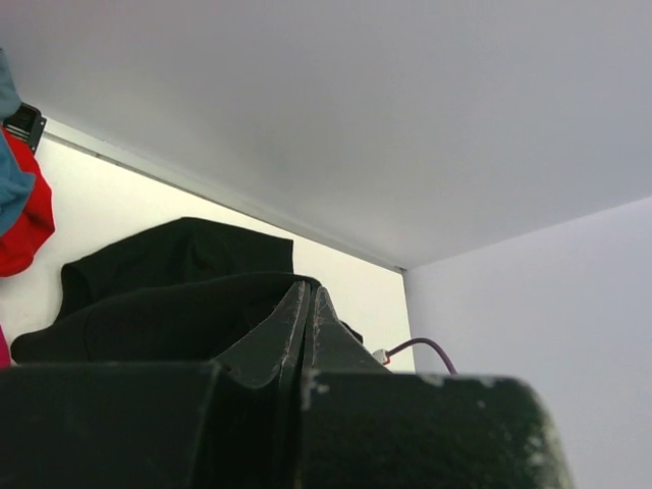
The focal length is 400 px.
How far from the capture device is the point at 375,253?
3.106ft

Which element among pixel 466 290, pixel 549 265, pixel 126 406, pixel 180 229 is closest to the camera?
pixel 126 406

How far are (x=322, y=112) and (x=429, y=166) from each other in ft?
0.692

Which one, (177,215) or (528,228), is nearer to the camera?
(177,215)

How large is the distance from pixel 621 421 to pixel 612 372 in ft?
0.273

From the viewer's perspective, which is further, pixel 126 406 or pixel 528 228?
pixel 528 228

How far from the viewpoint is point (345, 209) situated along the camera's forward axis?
0.744 m

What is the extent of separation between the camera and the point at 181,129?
520mm

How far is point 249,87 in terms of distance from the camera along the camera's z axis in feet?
1.500

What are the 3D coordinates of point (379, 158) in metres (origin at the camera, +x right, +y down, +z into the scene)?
(0.083, -0.135, 0.598)

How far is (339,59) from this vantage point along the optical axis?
0.427 metres

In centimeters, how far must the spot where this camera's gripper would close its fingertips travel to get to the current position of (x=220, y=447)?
10.7

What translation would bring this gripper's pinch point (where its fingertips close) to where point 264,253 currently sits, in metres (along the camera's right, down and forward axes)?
(-0.097, -0.010, 0.537)

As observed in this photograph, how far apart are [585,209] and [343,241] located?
48.9cm

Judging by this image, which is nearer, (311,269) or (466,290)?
(311,269)

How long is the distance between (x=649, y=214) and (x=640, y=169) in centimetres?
14.4

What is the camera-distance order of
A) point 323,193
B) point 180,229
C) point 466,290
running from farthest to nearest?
point 466,290, point 323,193, point 180,229

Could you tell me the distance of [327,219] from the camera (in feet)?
2.564

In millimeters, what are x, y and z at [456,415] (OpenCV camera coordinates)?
(10, 13, 31)

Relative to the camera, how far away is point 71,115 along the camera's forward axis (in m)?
0.486

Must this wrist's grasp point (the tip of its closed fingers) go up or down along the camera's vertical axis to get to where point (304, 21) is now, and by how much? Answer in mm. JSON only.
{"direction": "up", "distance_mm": 236}

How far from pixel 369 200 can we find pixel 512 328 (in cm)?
45.0

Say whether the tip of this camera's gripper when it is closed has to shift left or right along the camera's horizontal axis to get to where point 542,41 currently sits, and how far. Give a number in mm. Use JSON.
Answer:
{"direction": "right", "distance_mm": 233}

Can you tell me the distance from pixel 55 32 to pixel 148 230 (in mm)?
244

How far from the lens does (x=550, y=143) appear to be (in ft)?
1.895

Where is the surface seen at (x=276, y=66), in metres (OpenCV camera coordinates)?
(-0.051, -0.198, 0.432)

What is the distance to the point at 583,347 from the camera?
2.535 feet
